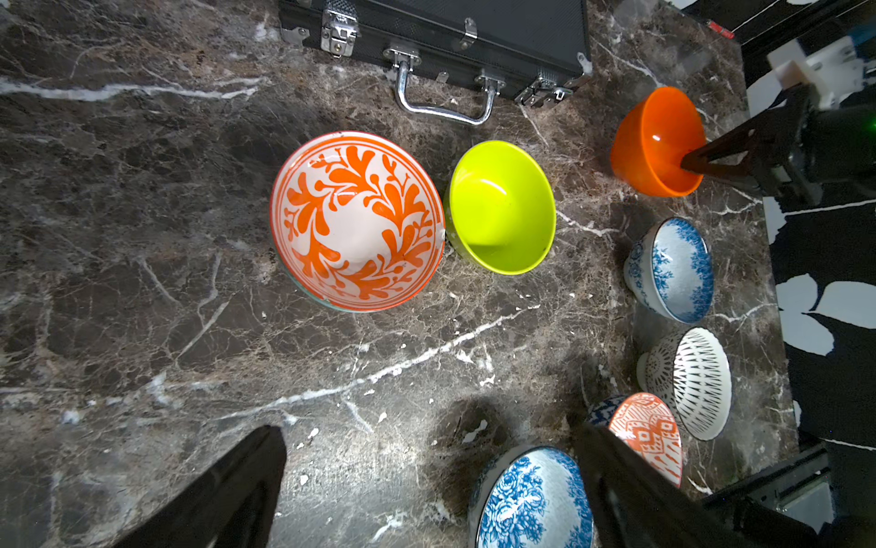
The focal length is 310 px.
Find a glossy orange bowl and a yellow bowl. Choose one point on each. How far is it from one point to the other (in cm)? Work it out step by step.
Glossy orange bowl: pixel (661, 130), depth ≈ 37.1 cm
Yellow bowl: pixel (500, 208), depth ≈ 30.6 cm
Gap across the image ≈ 23.3 cm
Depth gap = 37.1 − 30.6 = 6.5 cm
Total distance = √(gap across the image² + depth gap²) = √(23.3² + 6.5²) = 24.2 cm
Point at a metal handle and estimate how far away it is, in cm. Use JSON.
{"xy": [403, 55], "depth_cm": 27.1}
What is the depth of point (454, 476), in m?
0.28
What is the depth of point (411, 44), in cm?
26.7
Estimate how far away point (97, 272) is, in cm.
19.8
